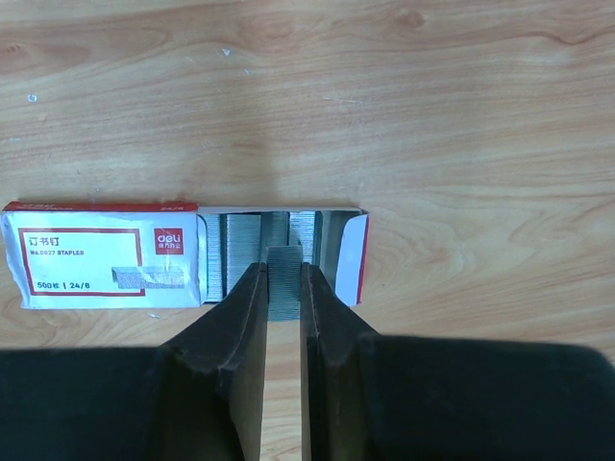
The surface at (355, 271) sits 6 in from the camera.
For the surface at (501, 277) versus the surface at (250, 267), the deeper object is the surface at (501, 277).
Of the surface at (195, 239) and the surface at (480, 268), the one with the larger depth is the surface at (480, 268).
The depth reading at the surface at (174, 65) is 5 in.
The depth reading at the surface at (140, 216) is 6 in.
